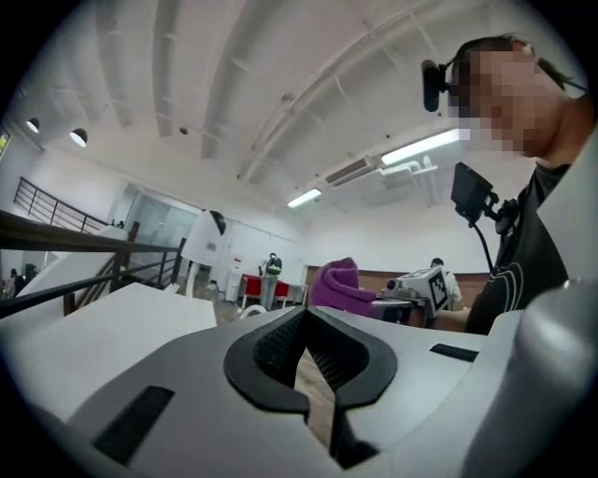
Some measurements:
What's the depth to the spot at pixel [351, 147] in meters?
2.40 m

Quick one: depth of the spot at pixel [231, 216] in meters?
3.99 m

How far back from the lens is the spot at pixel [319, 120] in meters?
2.03 m

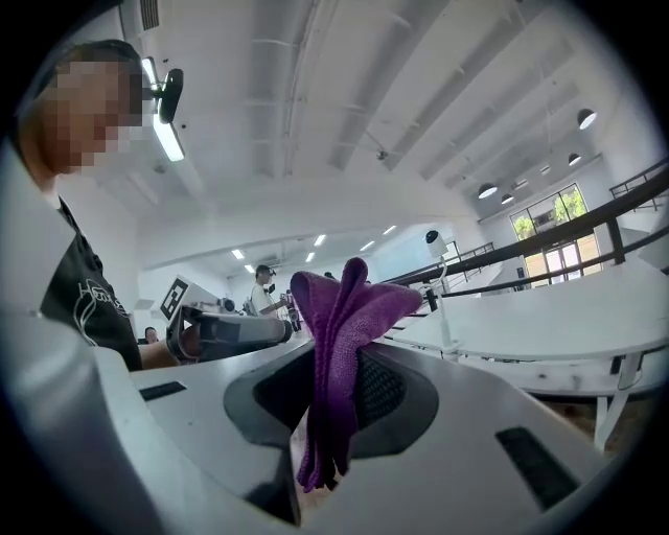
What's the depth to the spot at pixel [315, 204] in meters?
3.08 m

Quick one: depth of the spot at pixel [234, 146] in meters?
1.90 m

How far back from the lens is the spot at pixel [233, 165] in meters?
2.21 m

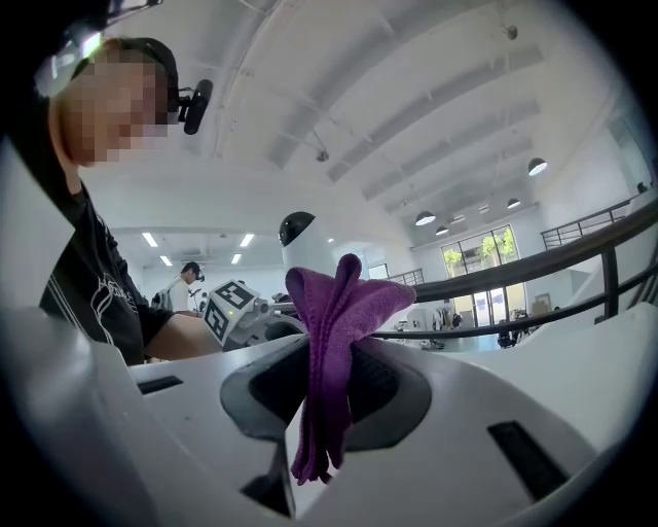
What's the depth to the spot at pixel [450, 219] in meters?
5.50 m

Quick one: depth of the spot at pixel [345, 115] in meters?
2.18 m

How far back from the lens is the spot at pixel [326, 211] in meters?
3.80 m

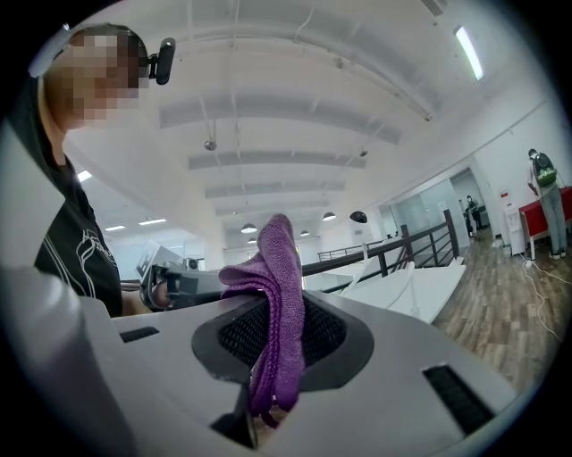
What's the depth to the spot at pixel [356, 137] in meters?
3.11 m

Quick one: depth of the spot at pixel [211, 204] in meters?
5.30 m

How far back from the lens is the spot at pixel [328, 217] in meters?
5.37 m

